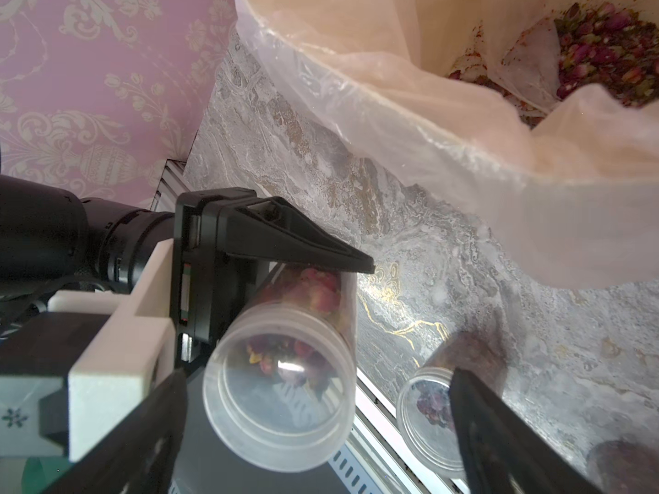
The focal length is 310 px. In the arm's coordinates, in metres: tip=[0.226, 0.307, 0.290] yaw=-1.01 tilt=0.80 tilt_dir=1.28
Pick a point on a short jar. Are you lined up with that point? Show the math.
Short jar: pixel (328, 306)
Where the gripper would land if lowered straight down: (338, 376)
Gap right in the picture: about -0.013 m
Gap up in the picture: about 0.019 m
Picture right, in the arm's axes = (cos(yaw), sin(yaw)) = (cos(-1.01), sin(-1.01)) = (0.532, -0.847)
Picture up, in the arm's axes = (-sin(yaw), cos(yaw)) = (0.847, 0.532)
Move = gap right * picture right + gap up * picture up = -0.013 * (0.532, -0.847) + 0.019 * (0.847, 0.532) = (0.009, 0.021) m
Goal = tip + move = (0.226, 0.307) + (0.009, 0.021) = (0.235, 0.328) m
Length of the move = sqrt(0.009^2 + 0.021^2) = 0.023 m
Lined up (within 0.02 m)? 0.023 >= 0.02, so no
